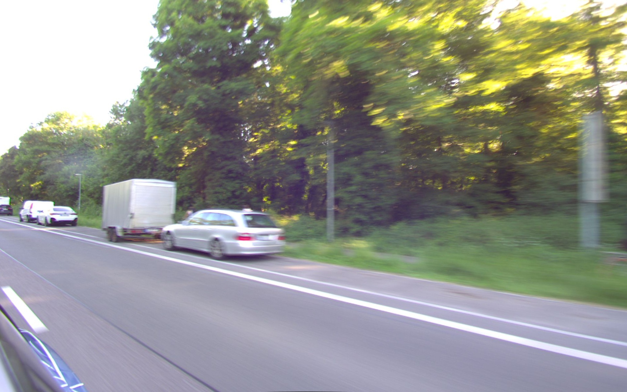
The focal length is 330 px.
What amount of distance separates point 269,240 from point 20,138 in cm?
6116

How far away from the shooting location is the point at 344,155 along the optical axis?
1620cm

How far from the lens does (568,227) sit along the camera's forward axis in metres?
10.7

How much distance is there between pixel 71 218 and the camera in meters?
24.0

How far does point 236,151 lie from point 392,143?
487 inches

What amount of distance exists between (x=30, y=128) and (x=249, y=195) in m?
48.4

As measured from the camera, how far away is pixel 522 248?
32.6 ft

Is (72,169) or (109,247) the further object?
(72,169)

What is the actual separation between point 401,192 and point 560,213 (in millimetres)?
6861

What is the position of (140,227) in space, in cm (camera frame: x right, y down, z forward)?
(-675, 127, 1309)

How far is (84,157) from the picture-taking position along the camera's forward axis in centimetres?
4847

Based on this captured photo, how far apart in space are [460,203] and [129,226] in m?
15.9

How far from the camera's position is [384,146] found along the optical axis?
50.3ft

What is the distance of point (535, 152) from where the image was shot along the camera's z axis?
57.5ft

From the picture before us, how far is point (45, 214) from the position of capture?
2397cm

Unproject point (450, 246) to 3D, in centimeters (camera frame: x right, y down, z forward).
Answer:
(515, 181, 1180)

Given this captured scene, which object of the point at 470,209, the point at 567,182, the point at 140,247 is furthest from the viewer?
the point at 470,209

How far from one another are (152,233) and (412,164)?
1249 cm

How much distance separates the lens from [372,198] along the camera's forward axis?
1454 cm

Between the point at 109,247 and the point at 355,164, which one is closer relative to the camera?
the point at 109,247

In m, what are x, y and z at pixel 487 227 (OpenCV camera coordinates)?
(6.30, 1.12, 11.49)

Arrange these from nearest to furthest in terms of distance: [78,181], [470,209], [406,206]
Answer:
1. [470,209]
2. [406,206]
3. [78,181]

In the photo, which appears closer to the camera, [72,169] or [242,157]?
[242,157]
